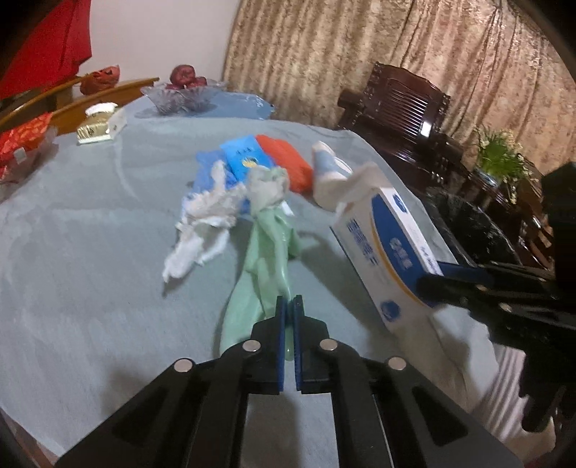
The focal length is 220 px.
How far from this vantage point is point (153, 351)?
12.0 centimetres

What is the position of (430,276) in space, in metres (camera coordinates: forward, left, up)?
(0.126, -0.096, -0.021)

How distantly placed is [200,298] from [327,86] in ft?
7.199

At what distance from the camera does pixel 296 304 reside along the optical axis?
111mm

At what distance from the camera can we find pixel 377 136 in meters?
1.363

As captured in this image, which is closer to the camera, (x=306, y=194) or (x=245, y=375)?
(x=245, y=375)

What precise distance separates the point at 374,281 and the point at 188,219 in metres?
0.156

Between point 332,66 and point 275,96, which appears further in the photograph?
point 275,96

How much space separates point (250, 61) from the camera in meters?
1.672

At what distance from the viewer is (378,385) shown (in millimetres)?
61

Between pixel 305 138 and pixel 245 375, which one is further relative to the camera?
pixel 305 138

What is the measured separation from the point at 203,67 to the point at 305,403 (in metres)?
2.501

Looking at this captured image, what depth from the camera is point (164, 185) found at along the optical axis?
0.247m

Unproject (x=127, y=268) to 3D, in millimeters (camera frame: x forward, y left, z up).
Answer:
(158, 143, -21)

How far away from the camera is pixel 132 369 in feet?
0.343

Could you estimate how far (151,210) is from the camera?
0.698ft

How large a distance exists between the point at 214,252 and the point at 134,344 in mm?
103

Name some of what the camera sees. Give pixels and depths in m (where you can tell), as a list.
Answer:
- orange wrapper [288, 162]: 0.289 m
- blue packet [241, 158]: 0.245 m
- pale green glove [266, 248]: 0.146 m
- grey-blue tablecloth [90, 252]
- dark wooden chair [396, 104]: 1.365 m
